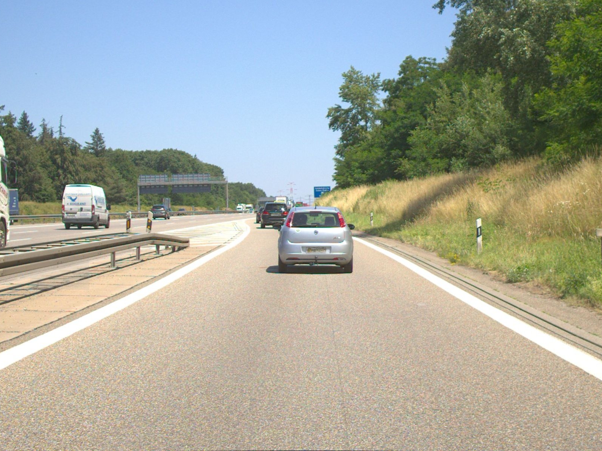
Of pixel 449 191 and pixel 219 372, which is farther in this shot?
pixel 449 191

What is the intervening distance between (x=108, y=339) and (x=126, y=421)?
17.9 ft

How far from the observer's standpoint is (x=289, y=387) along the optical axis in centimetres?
1065

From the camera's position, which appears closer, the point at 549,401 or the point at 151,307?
the point at 549,401

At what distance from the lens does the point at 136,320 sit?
1656 centimetres

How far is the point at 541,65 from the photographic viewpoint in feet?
193

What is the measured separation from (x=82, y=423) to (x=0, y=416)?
69cm

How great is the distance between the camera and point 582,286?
65.3ft

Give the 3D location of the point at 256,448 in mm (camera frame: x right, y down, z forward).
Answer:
(-279, 1371, 7984)

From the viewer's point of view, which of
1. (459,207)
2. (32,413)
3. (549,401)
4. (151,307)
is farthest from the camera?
(459,207)

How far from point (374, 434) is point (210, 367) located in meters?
3.56

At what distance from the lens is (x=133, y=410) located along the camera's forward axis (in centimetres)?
946

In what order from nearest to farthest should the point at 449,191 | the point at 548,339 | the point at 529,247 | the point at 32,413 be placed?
1. the point at 32,413
2. the point at 548,339
3. the point at 529,247
4. the point at 449,191

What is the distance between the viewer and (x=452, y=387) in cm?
1069

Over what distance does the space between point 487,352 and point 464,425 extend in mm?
4537

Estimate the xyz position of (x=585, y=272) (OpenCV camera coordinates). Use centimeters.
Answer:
(471, 77, 2141)

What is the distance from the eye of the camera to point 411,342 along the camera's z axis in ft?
46.2

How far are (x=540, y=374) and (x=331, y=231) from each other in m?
15.5

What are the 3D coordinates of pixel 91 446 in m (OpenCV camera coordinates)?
(-1.30, 1.36, 7.96)

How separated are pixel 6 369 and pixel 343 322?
5979 millimetres

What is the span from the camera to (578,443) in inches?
324

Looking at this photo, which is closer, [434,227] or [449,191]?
[434,227]

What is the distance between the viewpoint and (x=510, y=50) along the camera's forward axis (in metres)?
61.3
